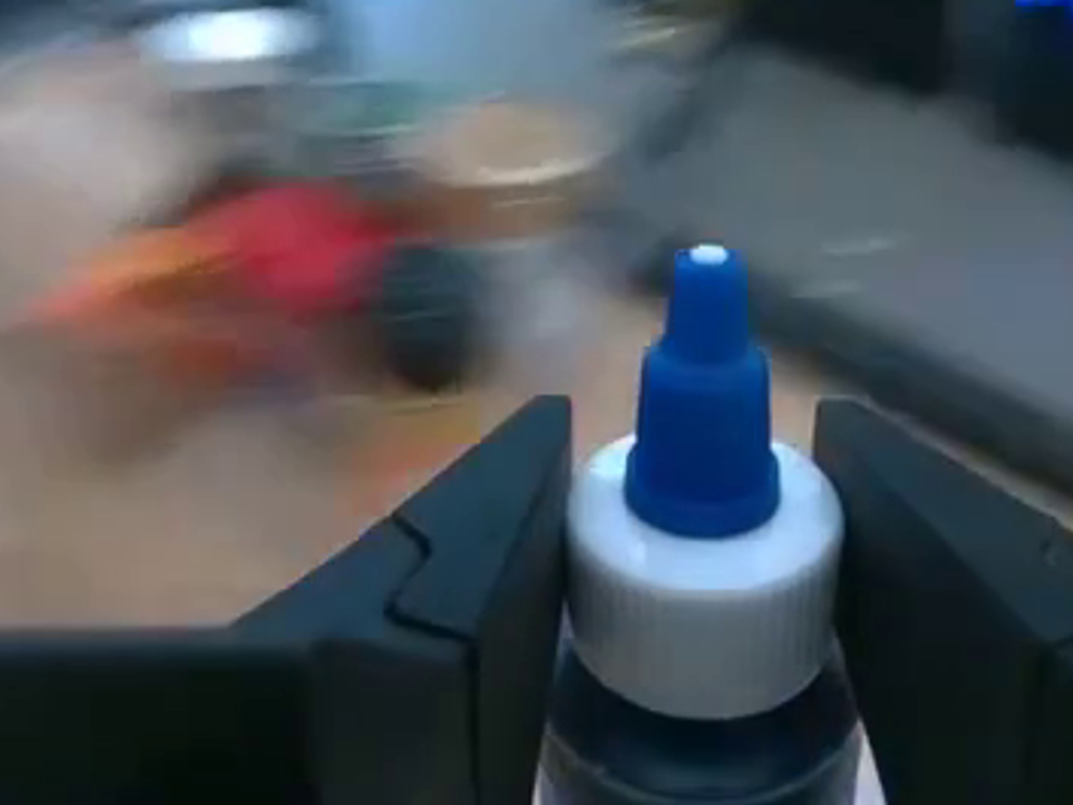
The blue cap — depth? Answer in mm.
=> 85 mm.
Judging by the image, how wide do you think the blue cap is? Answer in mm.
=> 11 mm.
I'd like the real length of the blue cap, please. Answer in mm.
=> 26 mm.
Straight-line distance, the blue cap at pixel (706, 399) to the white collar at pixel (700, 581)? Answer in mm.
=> 16 mm.
